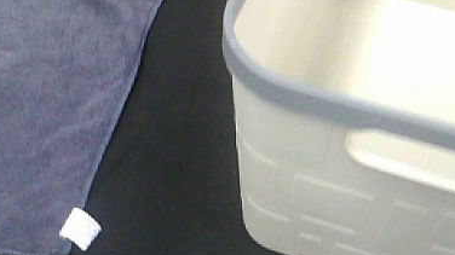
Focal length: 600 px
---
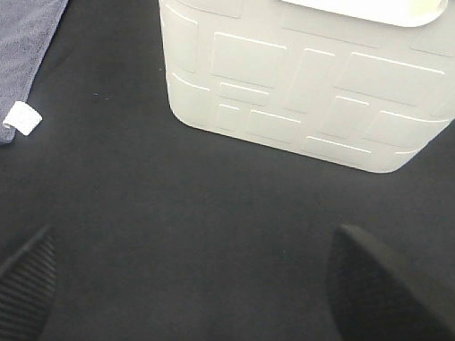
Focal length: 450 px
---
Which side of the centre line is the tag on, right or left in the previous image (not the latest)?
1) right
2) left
2

